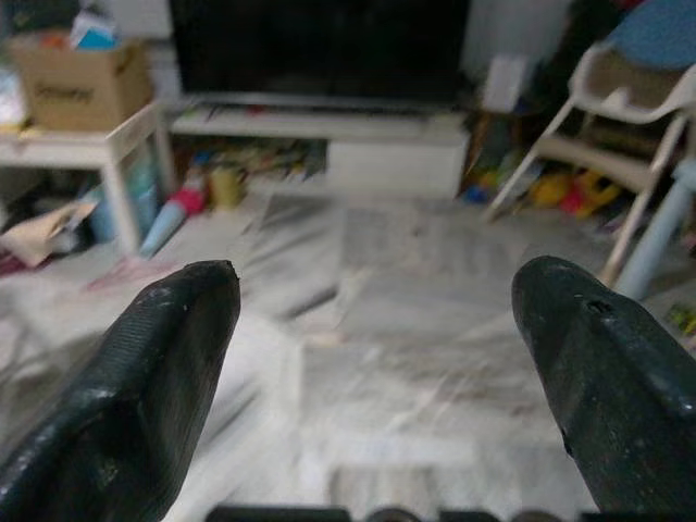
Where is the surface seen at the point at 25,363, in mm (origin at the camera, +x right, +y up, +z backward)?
(-772, -244, -1052)

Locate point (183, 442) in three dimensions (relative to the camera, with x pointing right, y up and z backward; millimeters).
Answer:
(-27, -30, -73)

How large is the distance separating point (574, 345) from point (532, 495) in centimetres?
93.9

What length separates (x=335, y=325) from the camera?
1.213 metres

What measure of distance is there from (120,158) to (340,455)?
3.478ft

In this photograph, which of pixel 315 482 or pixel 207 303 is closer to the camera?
pixel 207 303

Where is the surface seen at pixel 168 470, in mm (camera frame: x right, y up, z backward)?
(-28, -33, -69)

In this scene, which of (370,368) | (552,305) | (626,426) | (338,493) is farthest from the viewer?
(370,368)

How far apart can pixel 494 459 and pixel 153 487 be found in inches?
38.24

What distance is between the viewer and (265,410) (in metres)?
0.979

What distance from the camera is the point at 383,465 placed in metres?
0.887

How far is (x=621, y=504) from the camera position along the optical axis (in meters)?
0.065

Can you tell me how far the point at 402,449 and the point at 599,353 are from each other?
93.0cm

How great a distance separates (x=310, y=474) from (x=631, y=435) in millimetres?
904

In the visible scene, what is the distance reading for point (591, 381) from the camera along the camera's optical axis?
0.070m

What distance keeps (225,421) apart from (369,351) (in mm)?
383

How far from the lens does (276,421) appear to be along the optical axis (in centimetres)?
95.7

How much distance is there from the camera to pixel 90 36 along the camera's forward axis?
4.449 feet

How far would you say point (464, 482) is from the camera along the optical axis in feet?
2.834

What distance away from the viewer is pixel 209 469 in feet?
2.841

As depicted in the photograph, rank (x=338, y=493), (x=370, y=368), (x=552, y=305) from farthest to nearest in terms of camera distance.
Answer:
1. (x=370, y=368)
2. (x=338, y=493)
3. (x=552, y=305)

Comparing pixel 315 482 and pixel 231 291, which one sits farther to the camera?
pixel 315 482
